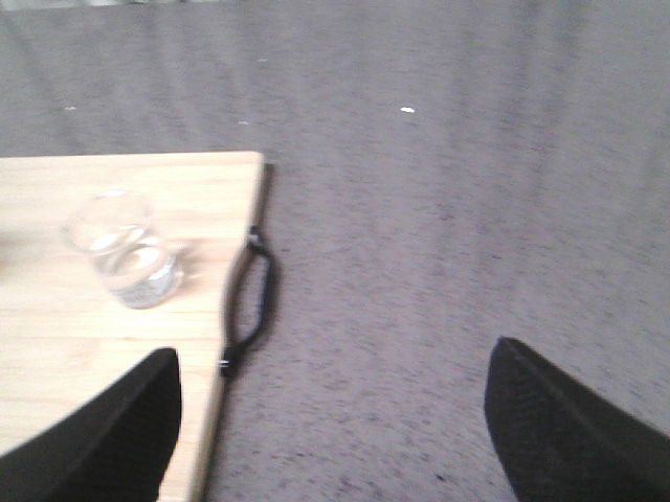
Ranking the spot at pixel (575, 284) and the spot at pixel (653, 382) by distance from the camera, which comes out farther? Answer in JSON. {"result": "spot at pixel (575, 284)"}
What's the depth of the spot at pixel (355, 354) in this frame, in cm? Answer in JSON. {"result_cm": 31}
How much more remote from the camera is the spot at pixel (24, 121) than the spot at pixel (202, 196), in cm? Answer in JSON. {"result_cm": 12}
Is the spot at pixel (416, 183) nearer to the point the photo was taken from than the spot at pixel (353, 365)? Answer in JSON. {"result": false}
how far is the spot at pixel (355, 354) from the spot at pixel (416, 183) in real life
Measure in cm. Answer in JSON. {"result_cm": 16}
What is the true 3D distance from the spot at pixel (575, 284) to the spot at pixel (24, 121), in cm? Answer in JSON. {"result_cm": 51}
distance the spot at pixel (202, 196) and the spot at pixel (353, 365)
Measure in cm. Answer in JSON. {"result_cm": 18}
